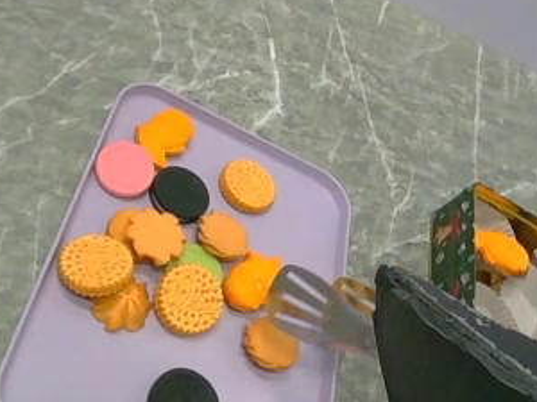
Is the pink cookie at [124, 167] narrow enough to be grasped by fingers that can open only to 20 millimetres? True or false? False
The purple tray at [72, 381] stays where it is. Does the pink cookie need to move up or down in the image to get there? Down
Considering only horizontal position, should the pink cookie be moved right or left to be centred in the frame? Right
